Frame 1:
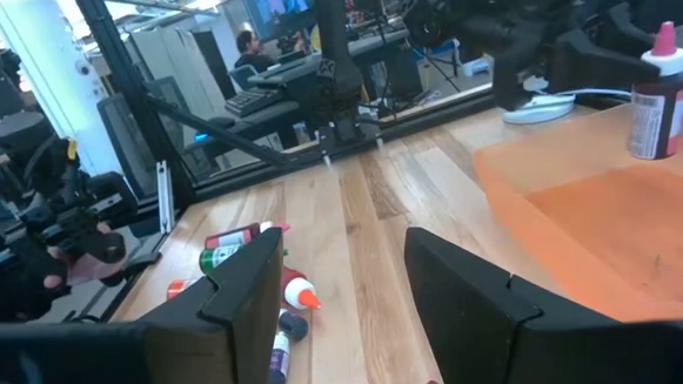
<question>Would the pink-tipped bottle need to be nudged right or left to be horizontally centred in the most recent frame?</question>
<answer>left</answer>
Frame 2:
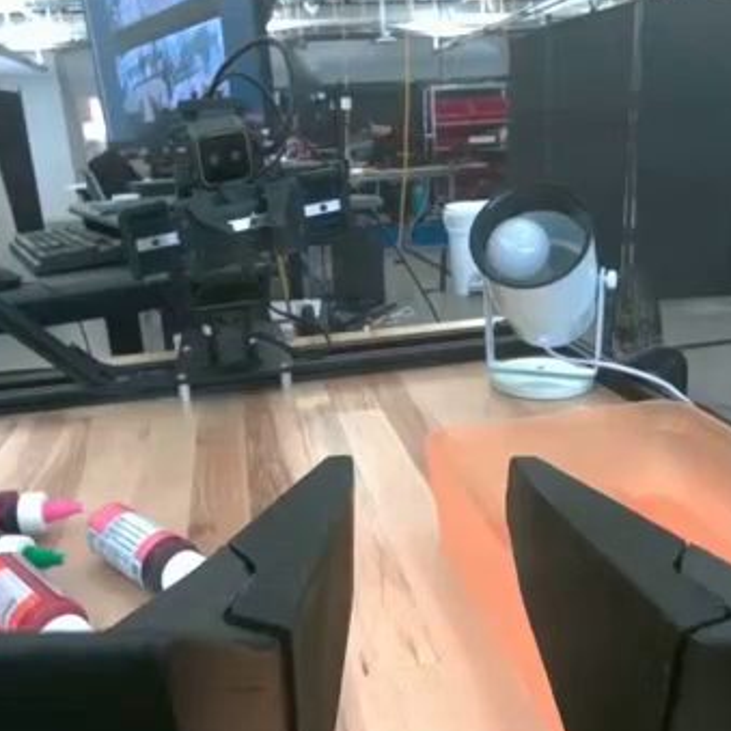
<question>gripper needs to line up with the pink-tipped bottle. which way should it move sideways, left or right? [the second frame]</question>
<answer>left</answer>
